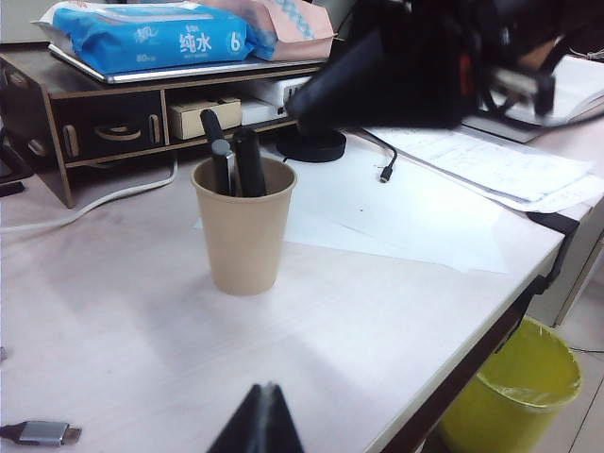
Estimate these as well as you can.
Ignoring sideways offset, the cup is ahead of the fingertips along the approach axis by 192 mm.
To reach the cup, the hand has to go left.
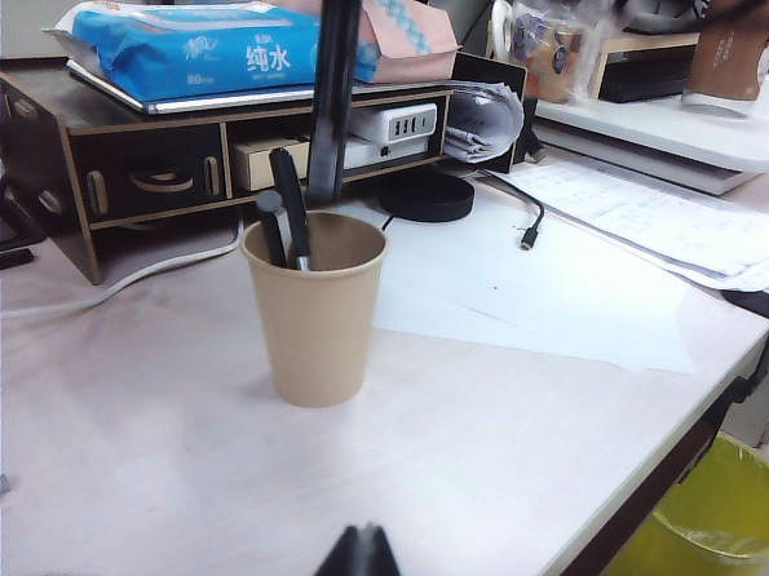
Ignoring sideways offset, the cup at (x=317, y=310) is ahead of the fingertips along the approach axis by 192 mm.
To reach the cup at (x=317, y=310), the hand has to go left.
